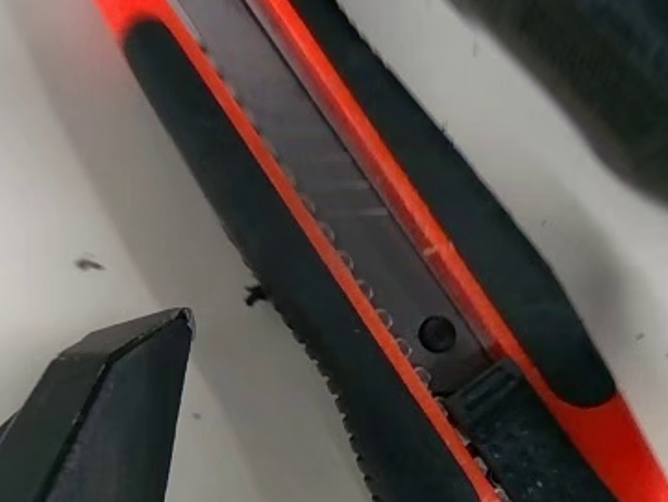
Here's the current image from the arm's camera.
<question>Checking: how far is the spot at (191, 332) from my camera right now? Answer in millimeters. Tell me briefly.</question>
<answer>It's about 106 mm away.</answer>
<question>Say the depth of the orange-black utility knife at (398, 332). Answer in millimeters. Tell me briefly.</question>
<answer>Its depth is about 99 mm.</answer>
<question>Could you estimate how far the spot at (115, 449) is from the camera? Answer in millimeters. Tell me briefly.</question>
<answer>Around 75 mm.</answer>
<question>Judge whether the spot at (154, 273) lies more than 200 mm away from the camera.</question>
<answer>nope</answer>
<question>What is the distance between the camera and the spot at (637, 330)? Answer in millimeters. Tell me briefly.</question>
<answer>I'd say 111 mm.</answer>
<question>Give an estimate of the distance between the orange-black utility knife at (398, 332) and the spot at (154, 273). Answer in millimeters. Tell me briefly.</question>
<answer>Just about 37 mm.</answer>
<question>Distance of the spot at (596, 471) from the lens? Answer in millimeters. Tell me briefly.</question>
<answer>Roughly 92 mm from the viewpoint.</answer>
